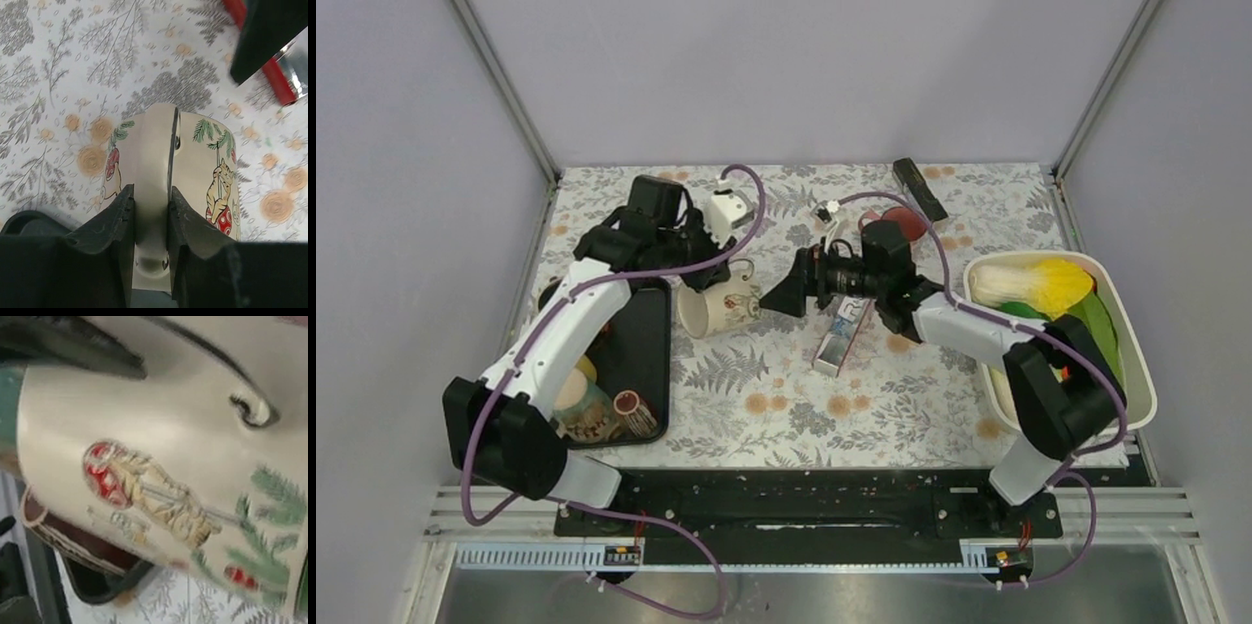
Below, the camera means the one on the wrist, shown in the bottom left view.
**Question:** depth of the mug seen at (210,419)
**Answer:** 17.4 centimetres.

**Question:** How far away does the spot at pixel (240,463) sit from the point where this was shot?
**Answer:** 17.1 centimetres.

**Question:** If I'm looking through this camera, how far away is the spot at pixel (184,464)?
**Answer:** 18.0 centimetres.

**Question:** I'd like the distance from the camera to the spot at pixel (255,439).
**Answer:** 16.8 centimetres.

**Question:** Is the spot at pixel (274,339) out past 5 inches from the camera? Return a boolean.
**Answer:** True

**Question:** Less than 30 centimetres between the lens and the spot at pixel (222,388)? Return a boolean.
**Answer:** True

